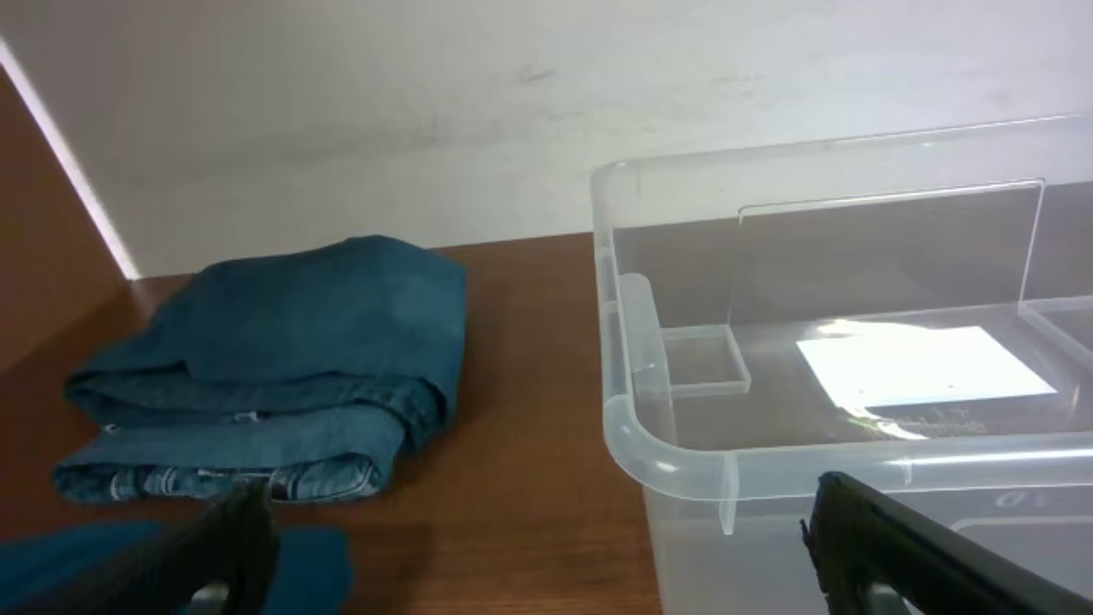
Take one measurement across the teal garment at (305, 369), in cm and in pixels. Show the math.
True size ≈ 25.6 cm
Opposite edges: (82, 369), (460, 369)
Size in the image = 460 - 82 = 378 px
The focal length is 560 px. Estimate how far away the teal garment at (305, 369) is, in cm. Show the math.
Distance = focal length · true size / size in the image = 560 · 25.6 / 378 = 37.9 cm
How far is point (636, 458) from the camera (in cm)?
18.2
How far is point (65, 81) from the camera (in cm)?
56.7
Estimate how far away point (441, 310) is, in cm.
41.2
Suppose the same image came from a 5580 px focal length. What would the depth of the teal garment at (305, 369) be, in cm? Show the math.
Distance = focal length · true size / size in the image = 5580 · 25.6 / 378 = 377.9 cm
